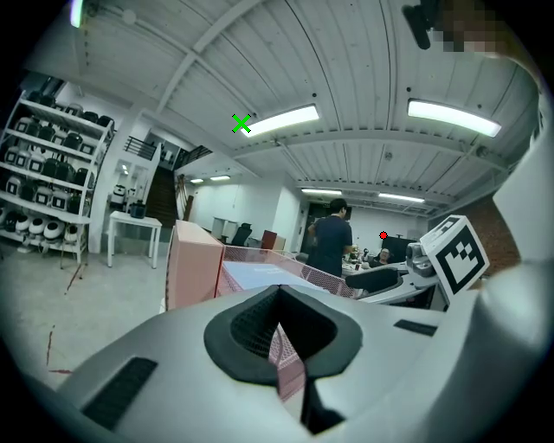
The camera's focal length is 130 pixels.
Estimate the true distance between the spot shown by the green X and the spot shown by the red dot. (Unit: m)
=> 5.40 metres
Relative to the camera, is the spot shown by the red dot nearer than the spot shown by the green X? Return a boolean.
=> False
